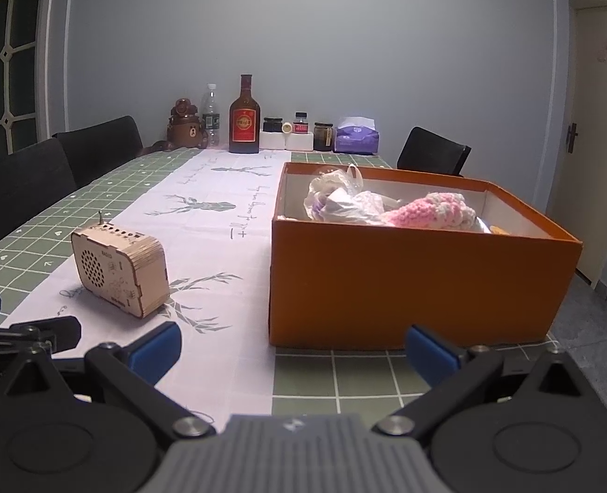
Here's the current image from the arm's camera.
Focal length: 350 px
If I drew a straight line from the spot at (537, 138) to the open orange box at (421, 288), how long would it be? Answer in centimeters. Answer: 142.8 cm
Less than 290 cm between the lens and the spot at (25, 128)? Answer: Yes
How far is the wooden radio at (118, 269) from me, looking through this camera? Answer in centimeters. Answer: 29.0 cm
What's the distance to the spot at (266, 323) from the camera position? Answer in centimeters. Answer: 32.6 cm
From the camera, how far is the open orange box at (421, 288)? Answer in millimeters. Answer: 271 mm
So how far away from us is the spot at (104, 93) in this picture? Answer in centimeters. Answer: 110.2 cm
